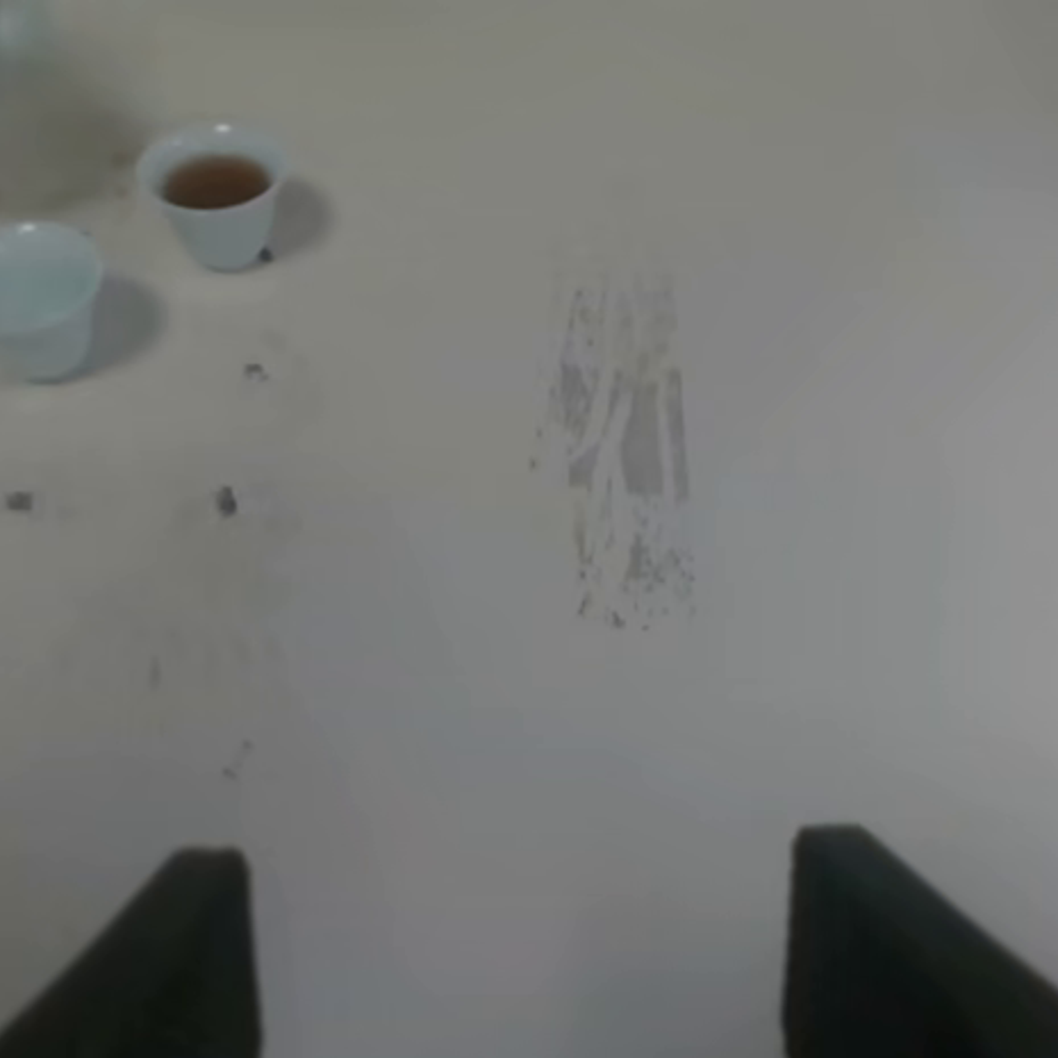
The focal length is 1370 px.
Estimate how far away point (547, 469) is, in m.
0.48
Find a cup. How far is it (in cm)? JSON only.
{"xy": [224, 240], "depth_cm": 52.9}
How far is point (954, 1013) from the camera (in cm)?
8.5
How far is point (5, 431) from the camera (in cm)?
49.8
